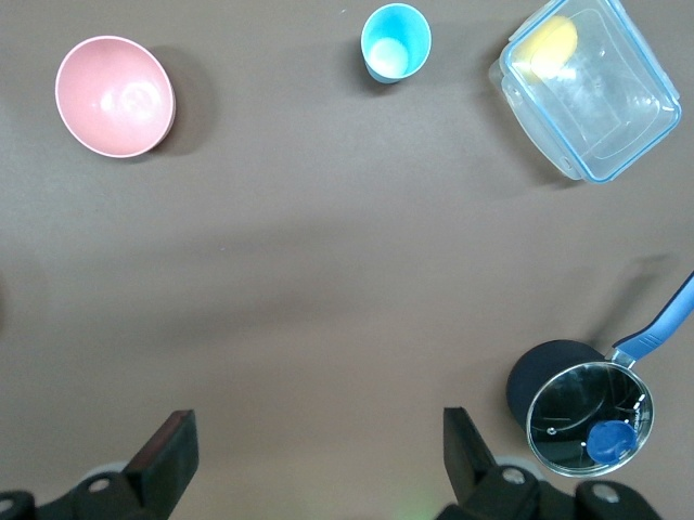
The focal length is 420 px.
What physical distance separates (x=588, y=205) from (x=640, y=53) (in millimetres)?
191

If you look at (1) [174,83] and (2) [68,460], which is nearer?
(1) [174,83]

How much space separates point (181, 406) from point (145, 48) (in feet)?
1.65

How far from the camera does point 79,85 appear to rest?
503 mm

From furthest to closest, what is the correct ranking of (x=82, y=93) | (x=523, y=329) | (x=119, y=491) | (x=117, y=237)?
(x=523, y=329), (x=117, y=237), (x=82, y=93), (x=119, y=491)

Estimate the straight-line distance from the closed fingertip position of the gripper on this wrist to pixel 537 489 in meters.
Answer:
0.09

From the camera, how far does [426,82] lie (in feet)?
1.79

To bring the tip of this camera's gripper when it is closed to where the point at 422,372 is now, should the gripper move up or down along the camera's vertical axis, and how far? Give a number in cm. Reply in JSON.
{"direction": "down", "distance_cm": 10.5}

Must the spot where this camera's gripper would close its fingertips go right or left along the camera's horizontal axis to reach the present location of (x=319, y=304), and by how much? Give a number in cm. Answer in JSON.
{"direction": "left", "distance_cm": 3.3}

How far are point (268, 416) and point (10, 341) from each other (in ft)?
1.27

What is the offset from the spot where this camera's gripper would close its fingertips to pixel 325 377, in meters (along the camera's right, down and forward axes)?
(-0.025, 0.113, 0.461)

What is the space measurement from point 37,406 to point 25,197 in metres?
0.31

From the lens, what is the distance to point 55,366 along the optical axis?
61.2 centimetres

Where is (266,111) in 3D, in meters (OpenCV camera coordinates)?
(-0.109, -0.197, 0.547)

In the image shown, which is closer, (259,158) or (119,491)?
(119,491)

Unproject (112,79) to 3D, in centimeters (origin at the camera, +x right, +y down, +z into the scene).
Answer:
(-29.6, -22.8, 51.9)

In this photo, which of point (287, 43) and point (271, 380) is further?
point (271, 380)

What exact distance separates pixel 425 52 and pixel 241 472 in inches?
25.67

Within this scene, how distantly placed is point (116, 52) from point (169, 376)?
0.44 meters

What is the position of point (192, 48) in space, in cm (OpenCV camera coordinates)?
(-20.0, -27.2, 52.9)

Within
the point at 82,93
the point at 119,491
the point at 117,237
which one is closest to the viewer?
the point at 119,491

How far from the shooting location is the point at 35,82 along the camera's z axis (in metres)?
0.53

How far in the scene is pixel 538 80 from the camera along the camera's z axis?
0.49 metres

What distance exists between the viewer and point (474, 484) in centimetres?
11.3

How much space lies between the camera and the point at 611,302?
2.006 feet

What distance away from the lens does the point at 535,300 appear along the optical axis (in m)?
0.61

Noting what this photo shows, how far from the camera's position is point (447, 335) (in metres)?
0.61
